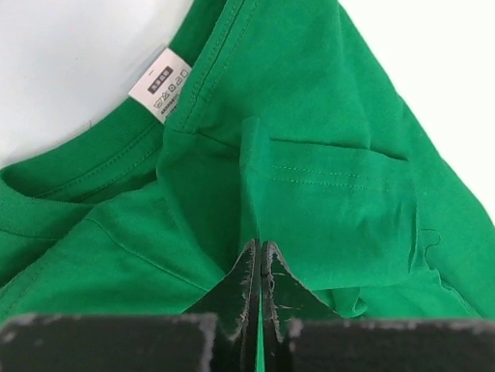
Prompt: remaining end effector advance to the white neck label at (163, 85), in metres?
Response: 0.083 metres forward.

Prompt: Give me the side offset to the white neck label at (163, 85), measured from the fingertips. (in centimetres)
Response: 4.8 centimetres left, roughly.

